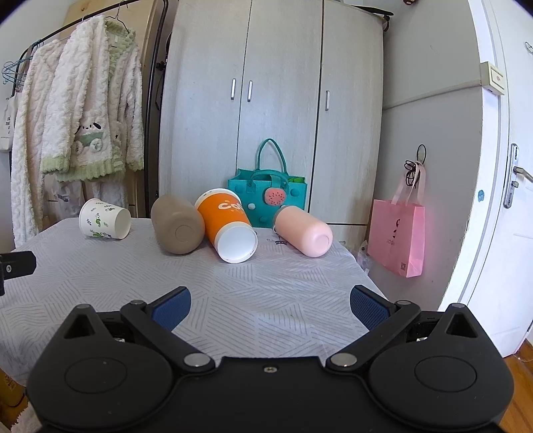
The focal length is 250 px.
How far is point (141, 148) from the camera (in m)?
0.93
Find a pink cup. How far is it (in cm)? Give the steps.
Pixel: (296, 226)
Edge pixels: (292, 245), (313, 216)
Span in pixels = sqrt((313 - 292)^2 + (245 - 216)^2) = 36 px
Real span ≈ 5.7 cm
Depth = focal length * real span / span in pixels = 250 * 5.7 / 36 = 39.6 cm
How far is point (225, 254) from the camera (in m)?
0.34
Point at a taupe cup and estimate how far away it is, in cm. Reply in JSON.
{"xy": [178, 224], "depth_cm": 33.2}
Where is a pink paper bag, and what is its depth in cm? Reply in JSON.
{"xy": [396, 238], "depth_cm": 87.7}
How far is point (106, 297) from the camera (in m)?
0.23
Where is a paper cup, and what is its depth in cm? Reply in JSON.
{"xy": [102, 220], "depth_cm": 34.2}
